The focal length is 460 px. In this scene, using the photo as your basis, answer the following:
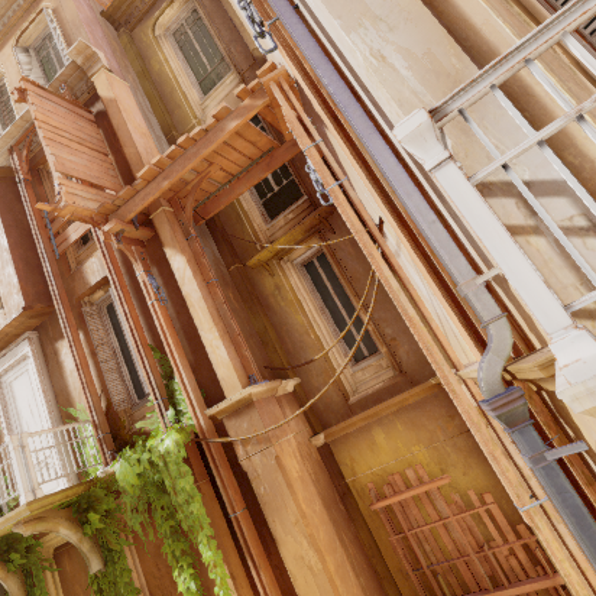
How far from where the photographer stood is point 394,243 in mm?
7173

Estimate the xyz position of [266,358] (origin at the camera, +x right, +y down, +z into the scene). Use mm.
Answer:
(-664, 1188, 9520)

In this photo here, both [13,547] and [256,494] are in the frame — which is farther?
[13,547]

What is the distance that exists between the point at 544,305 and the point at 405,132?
31.8 inches

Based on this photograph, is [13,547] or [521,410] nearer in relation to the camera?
[521,410]

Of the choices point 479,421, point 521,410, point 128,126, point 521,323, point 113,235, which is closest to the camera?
point 521,410

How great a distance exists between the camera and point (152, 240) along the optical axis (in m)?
9.12

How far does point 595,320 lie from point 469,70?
1.66m

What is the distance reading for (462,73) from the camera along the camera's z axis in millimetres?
2961

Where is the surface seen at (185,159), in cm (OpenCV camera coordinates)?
(-198, -244, 780)

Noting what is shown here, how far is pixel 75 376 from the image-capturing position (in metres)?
9.77

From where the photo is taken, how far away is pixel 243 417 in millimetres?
7685

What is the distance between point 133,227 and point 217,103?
4.22m

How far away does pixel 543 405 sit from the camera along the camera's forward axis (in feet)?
10.5

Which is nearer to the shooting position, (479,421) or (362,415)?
(479,421)

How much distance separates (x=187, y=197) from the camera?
9215 mm

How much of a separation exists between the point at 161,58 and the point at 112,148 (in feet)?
11.3

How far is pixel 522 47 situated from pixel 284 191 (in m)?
8.77

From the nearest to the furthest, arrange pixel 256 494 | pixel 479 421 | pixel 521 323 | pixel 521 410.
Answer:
pixel 521 410 → pixel 521 323 → pixel 479 421 → pixel 256 494

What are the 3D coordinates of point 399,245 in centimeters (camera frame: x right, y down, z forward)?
(144, -78, 680)

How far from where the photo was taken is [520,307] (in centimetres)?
314

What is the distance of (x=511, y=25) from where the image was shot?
293 centimetres

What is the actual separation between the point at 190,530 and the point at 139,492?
1250 millimetres
